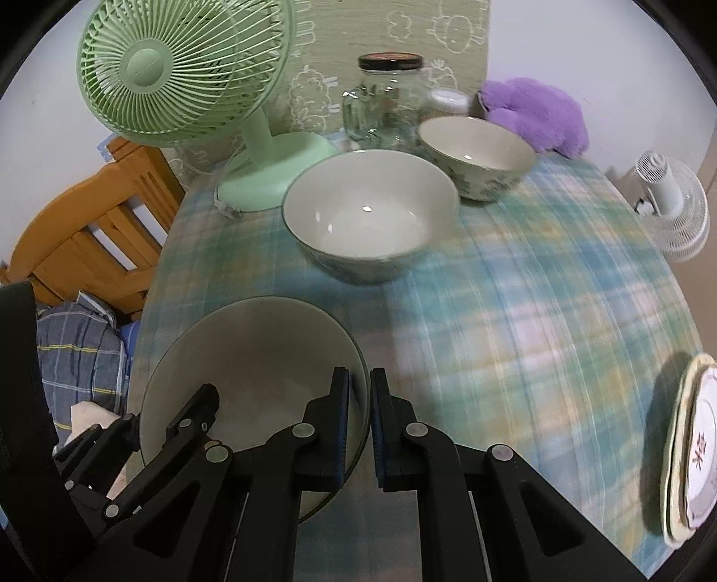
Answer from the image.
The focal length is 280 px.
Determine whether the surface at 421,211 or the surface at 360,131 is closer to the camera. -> the surface at 421,211
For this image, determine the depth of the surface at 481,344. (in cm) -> around 19.0cm
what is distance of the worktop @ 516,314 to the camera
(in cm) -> around 19.9cm
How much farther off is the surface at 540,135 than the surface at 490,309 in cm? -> around 8.9cm
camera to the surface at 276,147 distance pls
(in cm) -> around 32.5cm
